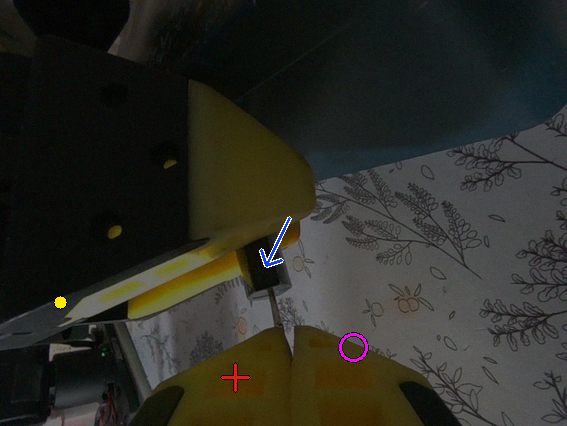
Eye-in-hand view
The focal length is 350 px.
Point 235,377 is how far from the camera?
7.2 cm

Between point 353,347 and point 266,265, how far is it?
2.8 cm

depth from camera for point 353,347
7.6 cm

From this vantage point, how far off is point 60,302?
6.1 cm

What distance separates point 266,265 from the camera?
8.7 cm

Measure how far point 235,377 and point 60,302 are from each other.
3.6 cm

